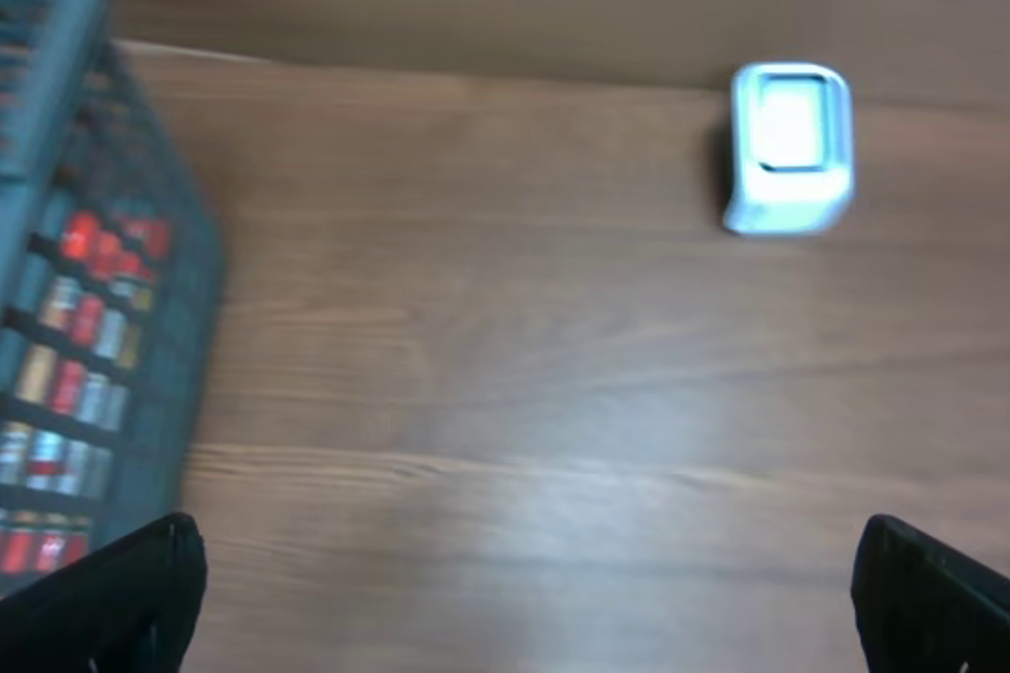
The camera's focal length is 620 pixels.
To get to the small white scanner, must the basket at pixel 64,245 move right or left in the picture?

right

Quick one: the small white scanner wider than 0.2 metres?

no

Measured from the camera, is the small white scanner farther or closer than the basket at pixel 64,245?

farther

